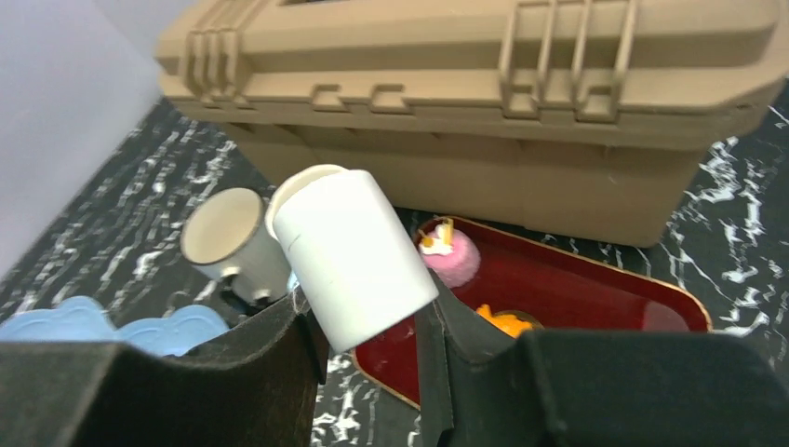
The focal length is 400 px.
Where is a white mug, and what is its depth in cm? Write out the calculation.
Position in the image: (332, 223)
Edges: (296, 276), (398, 220)
Size in the image = sqrt((398 - 296)^2 + (276 - 220)^2) = 116 px
Real size: about 3.2 cm
Distance from the camera = focal length * real size / size in the image = 400 * 3.2 / 116 = 11.0 cm
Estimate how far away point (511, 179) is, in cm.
31.6
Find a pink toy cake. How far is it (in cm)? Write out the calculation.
Position in the image: (447, 249)
Edges: (430, 233), (472, 277)
Size in the image = sqrt((472 - 430)^2 + (277 - 233)^2) = 61 px
Real size: about 5.4 cm
Distance from the camera = focal length * real size / size in the image = 400 * 5.4 / 61 = 35.4 cm
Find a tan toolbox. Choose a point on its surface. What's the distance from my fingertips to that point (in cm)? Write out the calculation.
Where the fingertips would meet: at (373, 275), depth: about 14.9 cm
Tan toolbox: at (532, 114), depth: about 22.4 cm
Ahead = object depth - fingertip depth = 22.4 - 14.9 = 7.5 cm
Right of the fingertips: about 8.4 cm
Down from the fingertips: about -8.1 cm
Distance = sqrt(ahead^2 + right^2 + down^2) = sqrt(7.5^2 + 8.4^2 + (-8.1)^2) = 13.9 cm
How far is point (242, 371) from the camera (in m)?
0.061
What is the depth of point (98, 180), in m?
0.666
